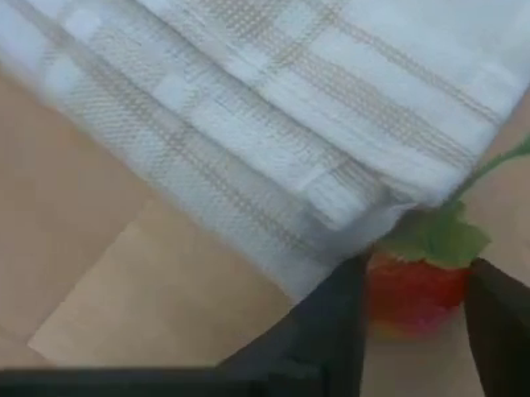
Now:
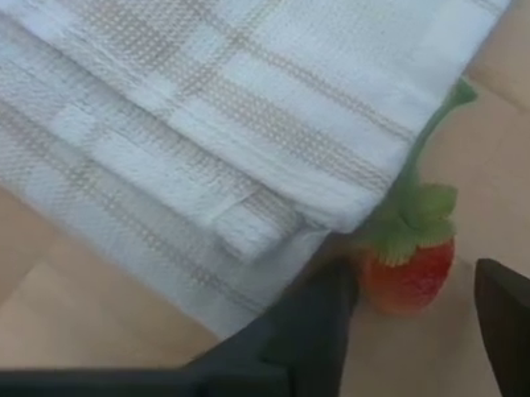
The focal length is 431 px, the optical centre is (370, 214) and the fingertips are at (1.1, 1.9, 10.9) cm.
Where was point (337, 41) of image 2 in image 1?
[426, 21]
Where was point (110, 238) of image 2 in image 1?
[203, 201]
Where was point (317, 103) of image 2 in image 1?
[405, 81]
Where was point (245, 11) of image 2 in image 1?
out of view
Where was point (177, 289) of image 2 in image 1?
[264, 252]
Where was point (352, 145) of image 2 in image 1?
[438, 123]
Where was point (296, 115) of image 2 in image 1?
[384, 91]
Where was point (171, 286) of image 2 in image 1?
[258, 249]
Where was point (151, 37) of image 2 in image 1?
[247, 11]
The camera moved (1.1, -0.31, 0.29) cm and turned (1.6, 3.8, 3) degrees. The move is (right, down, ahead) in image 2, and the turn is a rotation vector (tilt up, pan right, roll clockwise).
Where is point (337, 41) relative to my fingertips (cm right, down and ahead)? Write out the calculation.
Same point in image 1: (426, 21)
Lens distortion: small
Without the rotation = (426, 21) rotated by (-1.6, -3.8, -3) degrees = (387, 34)
Shift in x = 387 - 337 = 50 px
Pixels from centre = 387 - 370 = 17 px
Depth = (focal length * move right - pixels from centre * move ahead) / shift = (431 * 1.1 - 17 * 0.29) / 50 = (474.1 - 4.93) / 50 = 469.17 / 50 = 9.4 cm
Right of the camera = (x - centre x) * depth / focal length = (337 - 370) * 9.4 / 431 = -0.7 cm
Down from the camera = (y - centre y) * depth / focal length = (41 - 214) * 9.4 / 431 = -3.8 cm
Offset = (right, down, depth) - fingertips = (-0.7, -3.8, 9.4) - (1.1, 1.9, 10.9) = (-1.8, -5.7, -1.5) cm
Between the fingers? no
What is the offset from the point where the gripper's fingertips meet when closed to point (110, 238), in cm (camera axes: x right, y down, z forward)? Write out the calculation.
Same point in image 1: (203, 201)
Lens distortion: small
Without the rotation = (203, 201) rotated by (-1.6, -3.8, -3) degrees = (169, 223)
Shift in x = 169 - 110 = 59 px
Pixels from centre = 169 - 370 = -201 px
Depth = (focal length * move right - pixels from centre * move ahead) / shift = (431 * 1.1 - (-201) * 0.29) / 59 = (474.1 - (-58.29)) / 59 = 532.39 / 59 = 9.0 cm
Right of the camera = (x - centre x) * depth / focal length = (110 - 370) * 9.0 / 431 = -5.4 cm
Down from the camera = (y - centre y) * depth / focal length = (238 - 214) * 9.0 / 431 = 0.5 cm
Offset = (right, down, depth) - fingertips = (-5.4, 0.5, 9.0) - (1.1, 1.9, 10.9) = (-6.5, -1.4, -1.9) cm
Between the fingers? no
